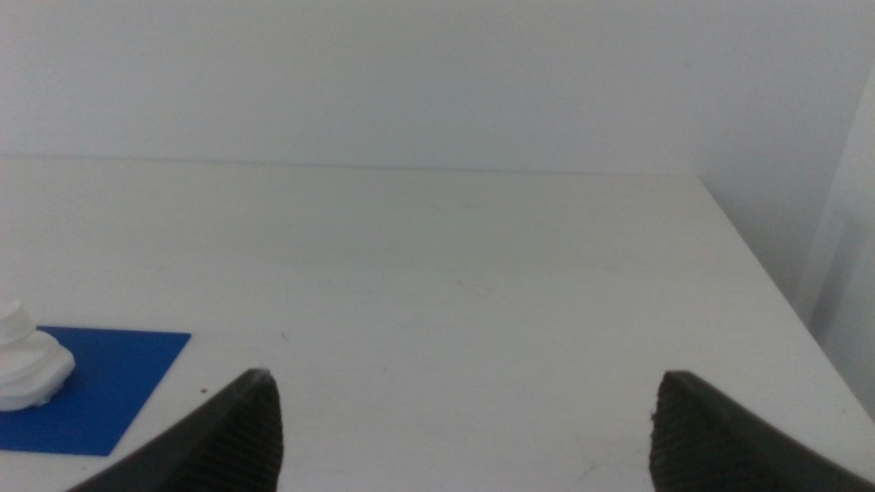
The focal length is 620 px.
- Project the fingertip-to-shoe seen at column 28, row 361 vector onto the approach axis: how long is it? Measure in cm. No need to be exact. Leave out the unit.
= 19
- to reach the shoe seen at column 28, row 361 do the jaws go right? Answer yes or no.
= no
